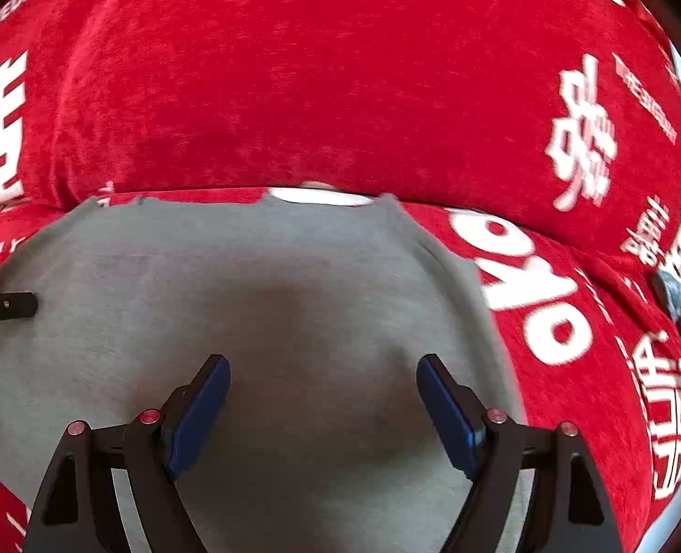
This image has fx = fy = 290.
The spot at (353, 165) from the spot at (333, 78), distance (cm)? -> 8.5
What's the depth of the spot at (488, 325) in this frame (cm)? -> 17.4
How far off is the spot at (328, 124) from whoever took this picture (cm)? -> 21.6
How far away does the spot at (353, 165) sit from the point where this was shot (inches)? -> 9.9
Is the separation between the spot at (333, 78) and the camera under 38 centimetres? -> yes
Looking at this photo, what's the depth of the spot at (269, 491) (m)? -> 0.094
